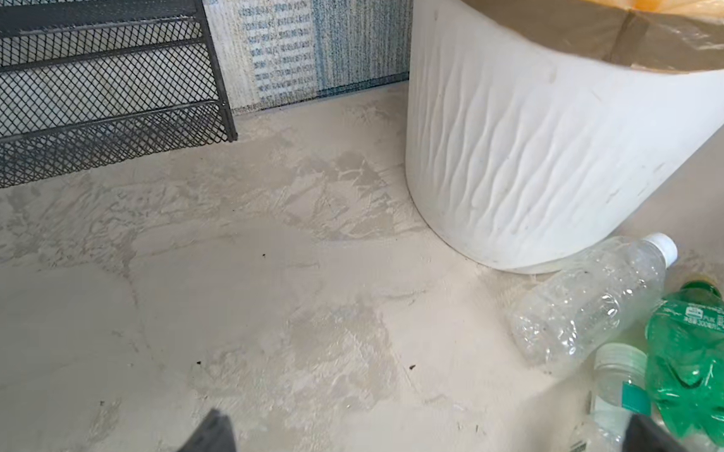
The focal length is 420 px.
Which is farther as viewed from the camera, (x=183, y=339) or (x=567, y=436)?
(x=183, y=339)

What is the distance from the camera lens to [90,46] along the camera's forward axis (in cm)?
38.8

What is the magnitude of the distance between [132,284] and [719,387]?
422mm

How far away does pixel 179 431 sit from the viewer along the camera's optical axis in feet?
1.05

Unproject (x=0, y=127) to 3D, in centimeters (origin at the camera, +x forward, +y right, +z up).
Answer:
(42.2, -30.9, 8.3)

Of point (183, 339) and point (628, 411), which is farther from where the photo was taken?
point (183, 339)

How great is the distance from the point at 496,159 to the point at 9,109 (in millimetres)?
413

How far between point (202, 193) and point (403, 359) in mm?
231

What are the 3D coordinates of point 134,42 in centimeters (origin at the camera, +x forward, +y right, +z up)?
(39.3, -19.1, 15.0)

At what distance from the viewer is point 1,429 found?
323mm

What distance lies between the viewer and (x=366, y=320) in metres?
0.35

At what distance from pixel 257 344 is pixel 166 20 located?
26.4cm

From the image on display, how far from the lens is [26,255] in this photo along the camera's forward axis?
0.39 m

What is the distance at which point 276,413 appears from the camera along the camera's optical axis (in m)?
0.32

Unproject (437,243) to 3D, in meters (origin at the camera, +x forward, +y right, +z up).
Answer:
(0.391, 0.072, -0.014)

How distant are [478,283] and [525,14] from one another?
0.775 ft

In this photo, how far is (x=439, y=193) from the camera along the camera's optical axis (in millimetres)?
350

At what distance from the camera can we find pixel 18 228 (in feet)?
1.31

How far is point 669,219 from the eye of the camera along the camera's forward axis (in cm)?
40.5

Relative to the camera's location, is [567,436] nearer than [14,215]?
Yes

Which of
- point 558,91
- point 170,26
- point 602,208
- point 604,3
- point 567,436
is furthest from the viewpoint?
point 170,26

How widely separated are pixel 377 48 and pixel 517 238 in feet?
0.92

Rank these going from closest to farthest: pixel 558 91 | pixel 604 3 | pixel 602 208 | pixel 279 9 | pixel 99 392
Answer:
pixel 604 3
pixel 558 91
pixel 602 208
pixel 99 392
pixel 279 9
